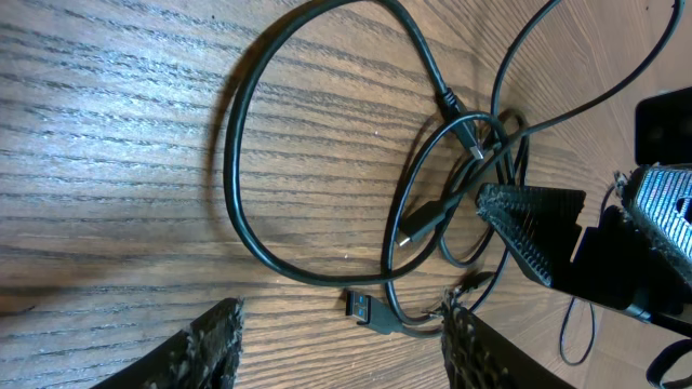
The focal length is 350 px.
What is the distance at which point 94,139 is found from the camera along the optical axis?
0.292 ft

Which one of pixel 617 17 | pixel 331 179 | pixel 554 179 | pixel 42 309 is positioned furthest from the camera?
pixel 617 17

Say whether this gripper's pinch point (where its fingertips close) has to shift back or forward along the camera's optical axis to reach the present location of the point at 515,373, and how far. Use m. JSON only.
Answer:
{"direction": "back", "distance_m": 0.036}

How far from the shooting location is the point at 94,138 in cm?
8.9

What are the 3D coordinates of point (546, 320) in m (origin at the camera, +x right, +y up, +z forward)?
(0.259, -0.162, 0.451)

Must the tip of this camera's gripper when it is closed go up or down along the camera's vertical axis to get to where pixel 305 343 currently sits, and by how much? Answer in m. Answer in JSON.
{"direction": "down", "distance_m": 0.032}

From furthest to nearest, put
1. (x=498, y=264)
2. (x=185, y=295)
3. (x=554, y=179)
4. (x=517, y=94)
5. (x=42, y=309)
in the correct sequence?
(x=554, y=179)
(x=498, y=264)
(x=517, y=94)
(x=185, y=295)
(x=42, y=309)

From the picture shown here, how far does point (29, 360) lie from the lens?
0.292 feet

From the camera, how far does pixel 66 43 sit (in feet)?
0.268

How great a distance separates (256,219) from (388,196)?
7.3cm

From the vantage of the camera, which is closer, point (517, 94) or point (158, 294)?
point (158, 294)

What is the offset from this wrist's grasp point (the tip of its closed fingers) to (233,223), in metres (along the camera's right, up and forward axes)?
(-0.037, 0.024, 0.021)

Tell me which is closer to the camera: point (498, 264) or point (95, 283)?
point (95, 283)

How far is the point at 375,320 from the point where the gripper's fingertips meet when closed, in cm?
9.4

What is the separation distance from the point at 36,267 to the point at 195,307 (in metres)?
0.045

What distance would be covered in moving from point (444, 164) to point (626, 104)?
51.1 centimetres

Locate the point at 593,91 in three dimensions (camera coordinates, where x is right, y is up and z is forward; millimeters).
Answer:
(279, 118, 394)

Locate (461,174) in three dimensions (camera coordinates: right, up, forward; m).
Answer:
(0.070, 0.013, 0.215)

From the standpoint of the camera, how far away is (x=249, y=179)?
122 millimetres

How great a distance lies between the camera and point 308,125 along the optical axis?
13.4cm

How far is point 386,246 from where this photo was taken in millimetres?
181

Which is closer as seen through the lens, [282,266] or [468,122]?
[282,266]

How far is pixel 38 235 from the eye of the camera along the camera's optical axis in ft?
0.280

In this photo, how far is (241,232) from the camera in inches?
4.64

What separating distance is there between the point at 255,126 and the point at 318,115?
27mm

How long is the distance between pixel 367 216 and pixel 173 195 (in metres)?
0.089

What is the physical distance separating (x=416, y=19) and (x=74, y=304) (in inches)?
6.70
